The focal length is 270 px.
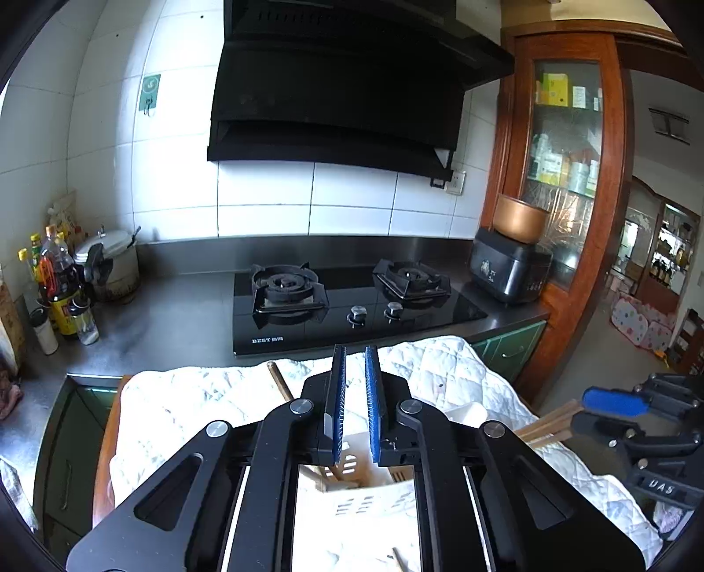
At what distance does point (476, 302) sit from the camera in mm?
887

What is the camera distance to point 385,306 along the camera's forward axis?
0.792 meters

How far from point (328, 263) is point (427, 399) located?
68.0 centimetres

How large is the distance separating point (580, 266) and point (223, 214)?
133.2 centimetres

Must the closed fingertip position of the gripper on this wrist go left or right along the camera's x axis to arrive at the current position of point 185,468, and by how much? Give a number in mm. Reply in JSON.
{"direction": "left", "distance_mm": 45}

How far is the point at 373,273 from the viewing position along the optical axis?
1001 millimetres

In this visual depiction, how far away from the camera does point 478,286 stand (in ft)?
3.302

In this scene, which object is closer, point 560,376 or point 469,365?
point 469,365

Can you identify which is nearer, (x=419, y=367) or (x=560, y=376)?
(x=419, y=367)

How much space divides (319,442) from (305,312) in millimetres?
657

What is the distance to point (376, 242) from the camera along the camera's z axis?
1.060 metres

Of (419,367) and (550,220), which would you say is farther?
(550,220)

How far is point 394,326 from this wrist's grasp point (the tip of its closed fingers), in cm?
59.0

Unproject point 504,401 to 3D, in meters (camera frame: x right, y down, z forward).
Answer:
(0.293, 0.229, 0.442)

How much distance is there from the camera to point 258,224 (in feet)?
2.914

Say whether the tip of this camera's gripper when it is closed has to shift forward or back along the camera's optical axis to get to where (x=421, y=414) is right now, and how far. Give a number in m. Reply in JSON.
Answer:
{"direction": "back", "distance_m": 0.058}

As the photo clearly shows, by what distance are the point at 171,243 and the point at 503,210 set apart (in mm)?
1183

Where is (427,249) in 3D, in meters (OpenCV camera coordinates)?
(0.319, -0.157, 1.164)

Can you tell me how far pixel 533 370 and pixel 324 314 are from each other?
0.974 meters

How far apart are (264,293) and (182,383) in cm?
35.1

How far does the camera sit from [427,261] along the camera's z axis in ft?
3.876

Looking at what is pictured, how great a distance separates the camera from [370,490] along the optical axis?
0.179 meters

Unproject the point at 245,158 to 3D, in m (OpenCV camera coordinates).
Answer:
(-0.336, -0.387, 0.717)

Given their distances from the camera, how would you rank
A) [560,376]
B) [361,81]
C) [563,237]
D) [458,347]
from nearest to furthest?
1. [458,347]
2. [361,81]
3. [563,237]
4. [560,376]

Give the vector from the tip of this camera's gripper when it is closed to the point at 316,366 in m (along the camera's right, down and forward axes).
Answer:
(-0.075, 0.123, 0.375)

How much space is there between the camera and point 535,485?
0.141ft

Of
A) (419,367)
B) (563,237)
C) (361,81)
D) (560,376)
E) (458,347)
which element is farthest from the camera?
(560,376)
